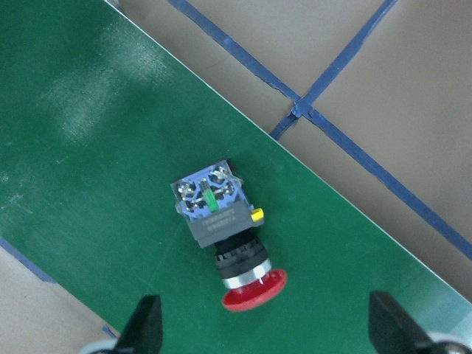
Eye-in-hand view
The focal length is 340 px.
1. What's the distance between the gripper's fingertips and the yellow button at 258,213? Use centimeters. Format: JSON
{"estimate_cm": 5.0}
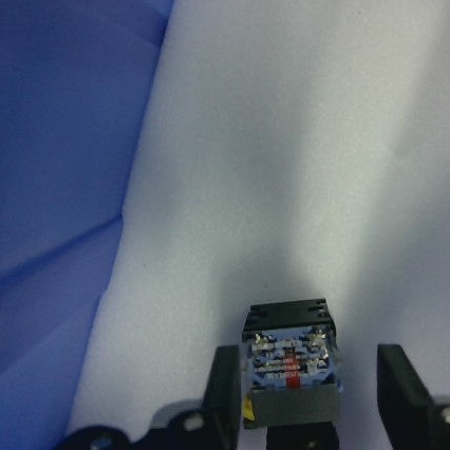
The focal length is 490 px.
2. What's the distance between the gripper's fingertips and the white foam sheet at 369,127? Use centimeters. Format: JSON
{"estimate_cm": 10.0}
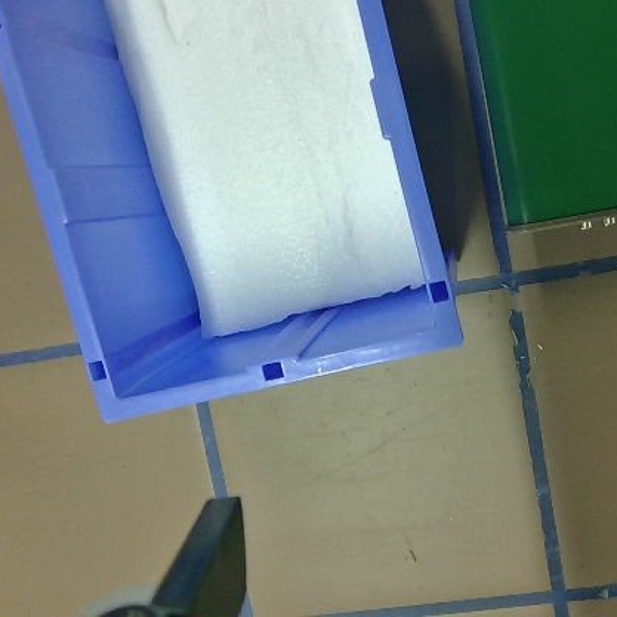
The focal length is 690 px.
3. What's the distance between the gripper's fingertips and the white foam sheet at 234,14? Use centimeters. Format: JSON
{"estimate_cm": 37.5}
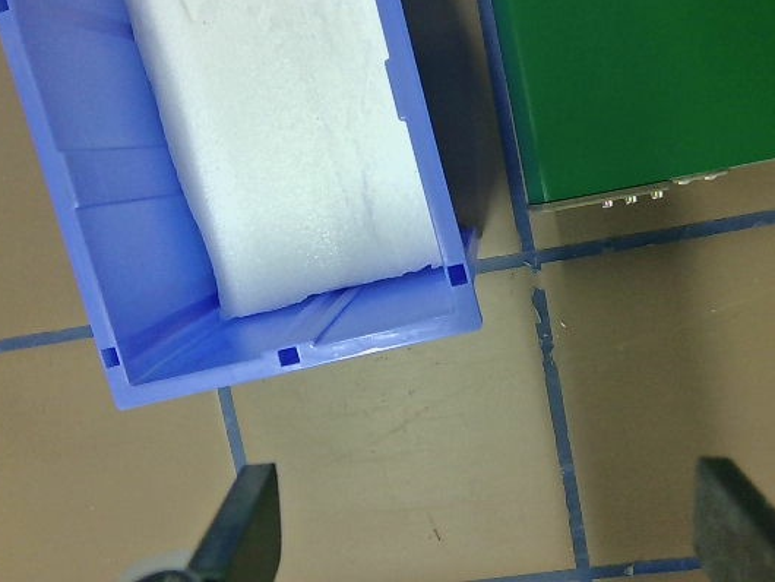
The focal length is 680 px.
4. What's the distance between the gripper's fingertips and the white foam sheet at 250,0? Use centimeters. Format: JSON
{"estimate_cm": 36.2}
